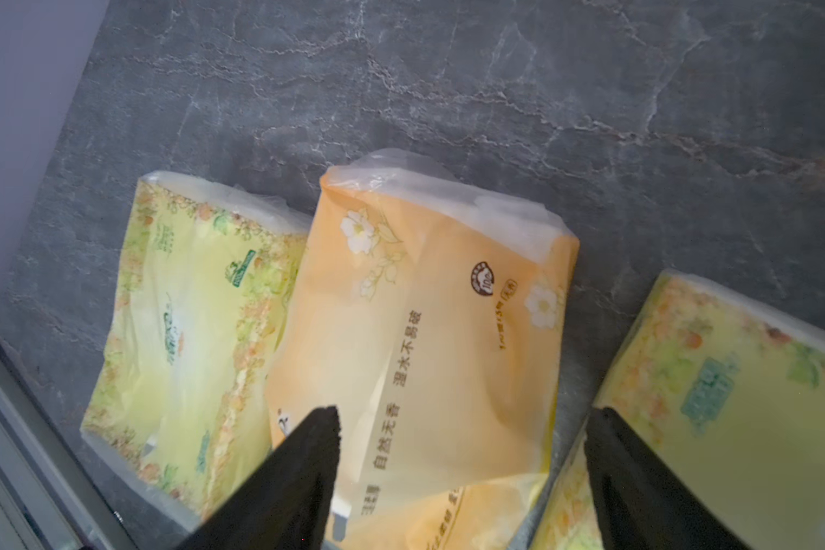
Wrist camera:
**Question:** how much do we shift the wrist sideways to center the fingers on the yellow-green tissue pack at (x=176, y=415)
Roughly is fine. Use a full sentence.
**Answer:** To line the gripper up with the yellow-green tissue pack at (x=176, y=415), it needs to move 126 millimetres to the left.

